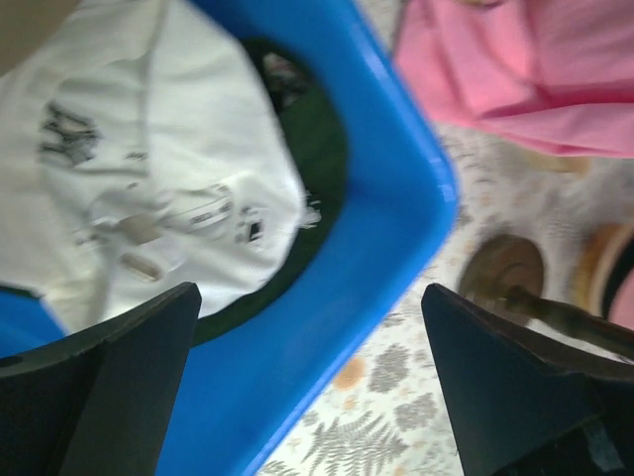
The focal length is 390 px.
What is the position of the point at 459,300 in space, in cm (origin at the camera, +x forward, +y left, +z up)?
(12.2, -4.5, -1.8)

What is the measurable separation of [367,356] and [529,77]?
317 millimetres

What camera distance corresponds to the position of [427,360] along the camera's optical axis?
46.9 cm

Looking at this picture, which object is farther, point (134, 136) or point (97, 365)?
point (134, 136)

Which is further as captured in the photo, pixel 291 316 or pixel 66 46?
pixel 291 316

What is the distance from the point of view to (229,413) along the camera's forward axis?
0.805 ft

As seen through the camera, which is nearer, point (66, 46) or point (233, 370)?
point (66, 46)

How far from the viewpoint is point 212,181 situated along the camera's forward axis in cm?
26.6

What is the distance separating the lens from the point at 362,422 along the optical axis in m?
0.44

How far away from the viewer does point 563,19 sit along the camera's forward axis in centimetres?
33.0

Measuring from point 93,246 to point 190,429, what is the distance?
5.22 inches

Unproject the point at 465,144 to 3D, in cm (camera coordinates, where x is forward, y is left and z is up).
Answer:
(41.4, -15.8, 10.7)

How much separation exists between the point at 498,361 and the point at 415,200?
0.18 m

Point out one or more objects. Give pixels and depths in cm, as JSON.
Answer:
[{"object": "dark green cap", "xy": [319, 149], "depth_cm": 25.1}]

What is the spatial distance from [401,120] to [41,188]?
8.42 inches

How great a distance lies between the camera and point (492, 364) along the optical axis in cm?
9.1

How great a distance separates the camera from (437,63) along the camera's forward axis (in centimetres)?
35.1

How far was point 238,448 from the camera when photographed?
0.23 metres
